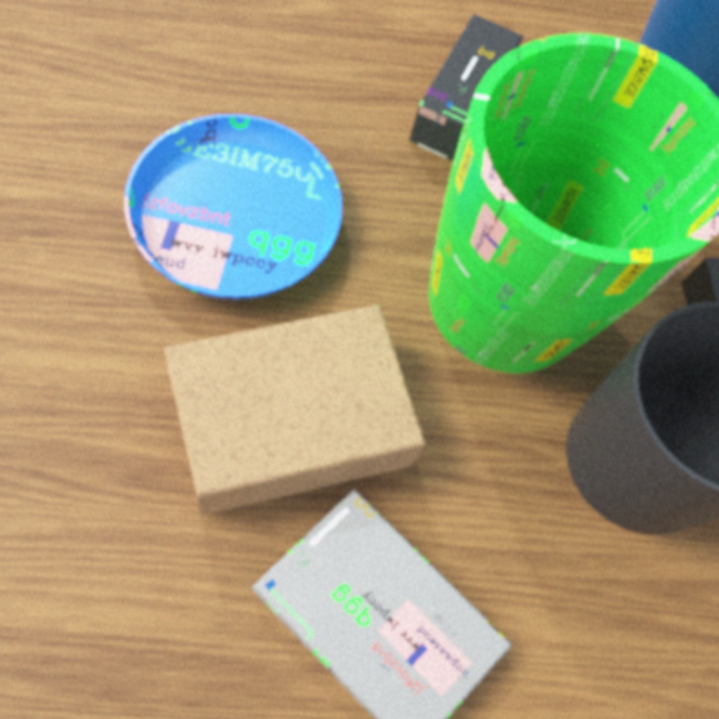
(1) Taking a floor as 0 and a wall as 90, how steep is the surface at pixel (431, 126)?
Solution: about 90°
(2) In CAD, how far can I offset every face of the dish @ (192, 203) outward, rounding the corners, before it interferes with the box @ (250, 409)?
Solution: about 1.8cm
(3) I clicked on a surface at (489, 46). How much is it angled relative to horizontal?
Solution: about 0°
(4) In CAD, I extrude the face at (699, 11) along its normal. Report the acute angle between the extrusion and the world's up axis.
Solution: about 83°
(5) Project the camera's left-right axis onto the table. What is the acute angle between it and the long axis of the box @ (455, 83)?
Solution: about 64°
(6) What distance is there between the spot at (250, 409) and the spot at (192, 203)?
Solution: about 9.4cm
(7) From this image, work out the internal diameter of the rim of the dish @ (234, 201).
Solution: about 7.4cm
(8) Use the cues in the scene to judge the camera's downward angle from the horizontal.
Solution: about 63°
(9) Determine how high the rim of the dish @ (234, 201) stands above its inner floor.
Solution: about 0.9cm
